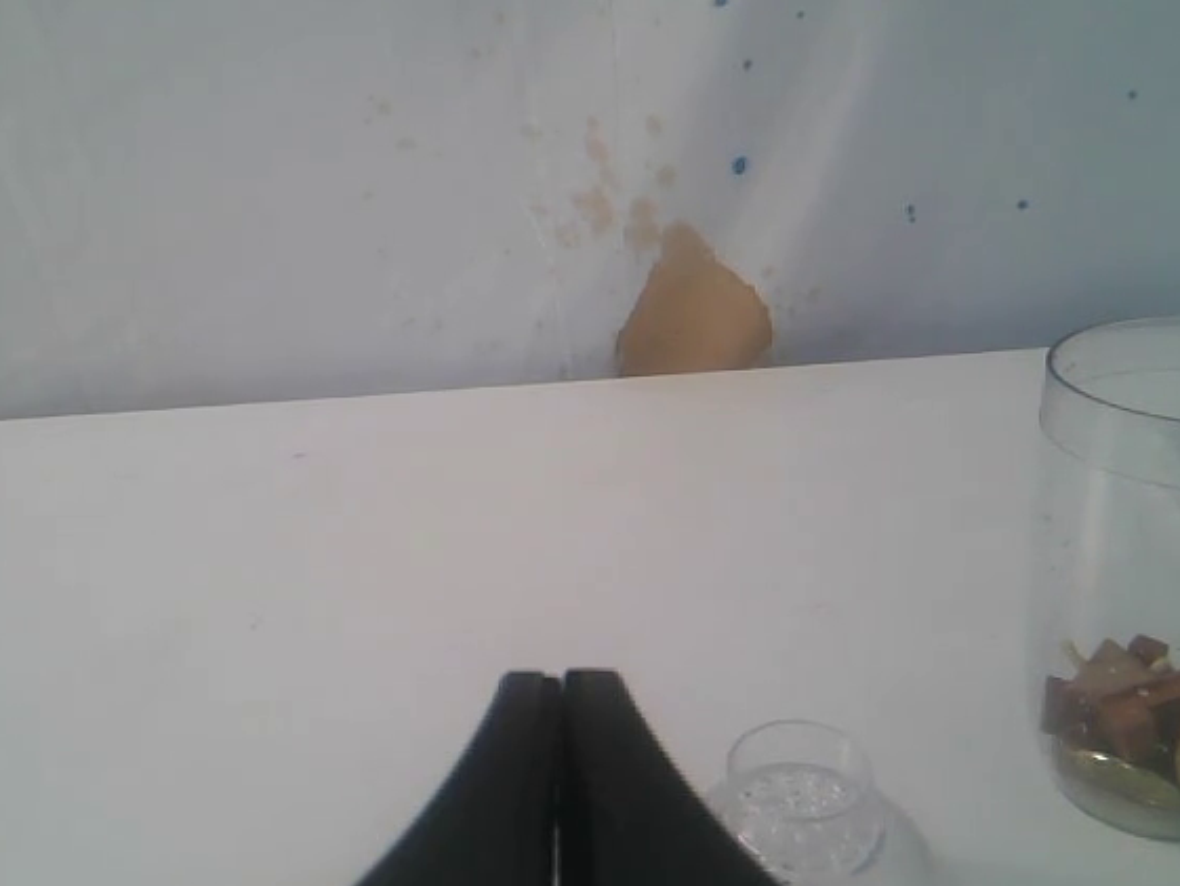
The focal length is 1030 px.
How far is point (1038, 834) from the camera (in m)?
0.34
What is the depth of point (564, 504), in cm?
56.1
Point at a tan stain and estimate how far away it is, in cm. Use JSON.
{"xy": [697, 320], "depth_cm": 69.9}
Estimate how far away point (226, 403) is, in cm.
74.9
